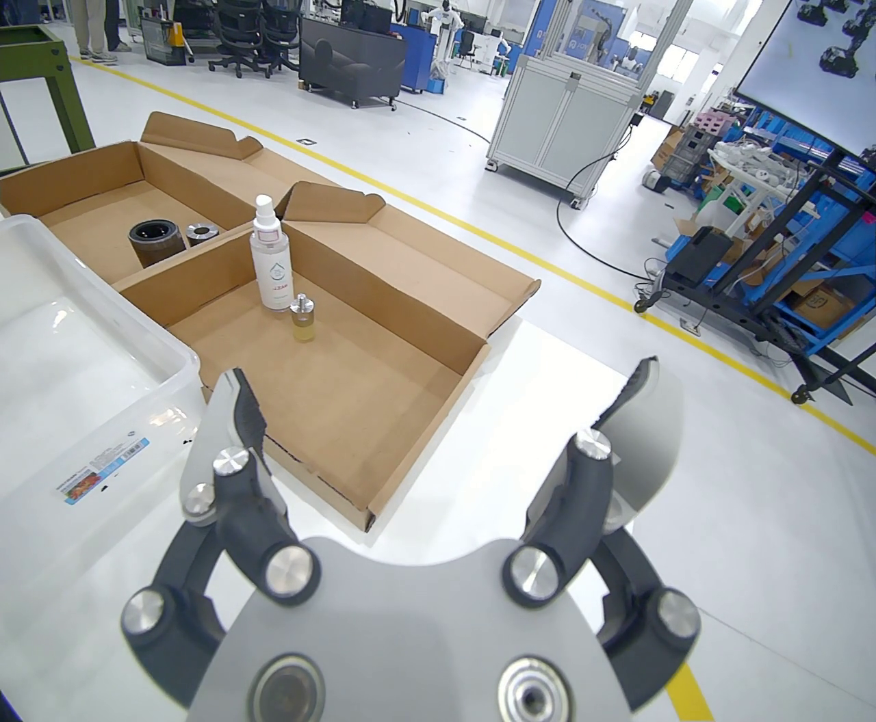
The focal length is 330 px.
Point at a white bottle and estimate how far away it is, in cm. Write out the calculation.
Position in the image: (269, 244)
Edges: (252, 254), (289, 251)
Apparent span = √((289 − 252)² + (254 − 251)²) = 37 px
Physical span ≈ 3.9 cm
Distance = focal length × physical span ÷ apparent span = 330 × 3.9 ÷ 37 = 34.8 cm
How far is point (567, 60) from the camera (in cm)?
220.6
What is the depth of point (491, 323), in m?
0.424
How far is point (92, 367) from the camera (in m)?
0.324
